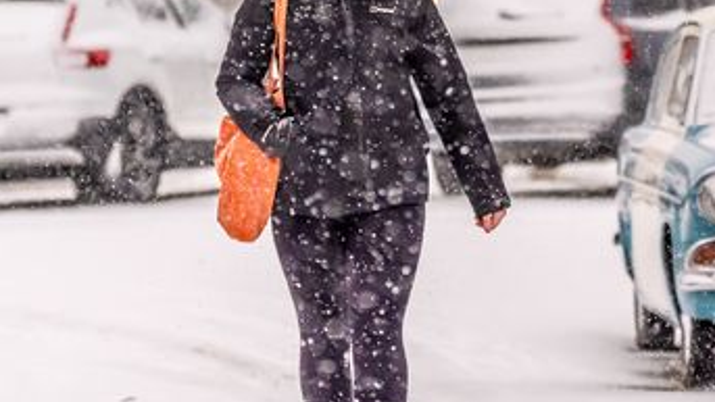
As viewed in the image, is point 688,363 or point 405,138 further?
point 688,363

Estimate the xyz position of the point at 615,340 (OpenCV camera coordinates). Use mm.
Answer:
(1081, 585, 13385)

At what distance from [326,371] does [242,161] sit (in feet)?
1.92

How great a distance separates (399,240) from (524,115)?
13193 mm

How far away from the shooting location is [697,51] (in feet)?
41.9

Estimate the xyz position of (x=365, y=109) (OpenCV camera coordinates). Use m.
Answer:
(0.02, -0.23, 8.18)

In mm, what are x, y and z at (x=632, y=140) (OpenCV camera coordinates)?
(1153, -253, 13397)

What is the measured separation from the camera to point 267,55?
325 inches

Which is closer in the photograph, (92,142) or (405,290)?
(405,290)

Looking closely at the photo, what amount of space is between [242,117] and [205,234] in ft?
36.2

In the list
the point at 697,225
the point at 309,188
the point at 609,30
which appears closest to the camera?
the point at 309,188

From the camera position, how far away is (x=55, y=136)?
21.6 meters

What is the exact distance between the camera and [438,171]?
2304cm

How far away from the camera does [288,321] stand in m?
14.1

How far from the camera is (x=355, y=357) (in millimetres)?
8204

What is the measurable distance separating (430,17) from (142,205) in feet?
46.2

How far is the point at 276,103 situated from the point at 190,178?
65.2 feet

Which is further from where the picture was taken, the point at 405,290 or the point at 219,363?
the point at 219,363

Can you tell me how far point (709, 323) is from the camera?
11427 millimetres

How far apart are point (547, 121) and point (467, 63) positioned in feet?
2.43

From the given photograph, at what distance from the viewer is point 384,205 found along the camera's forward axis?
8108mm

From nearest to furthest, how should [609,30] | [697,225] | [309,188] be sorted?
[309,188]
[697,225]
[609,30]

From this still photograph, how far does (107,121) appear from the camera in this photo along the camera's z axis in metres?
22.0
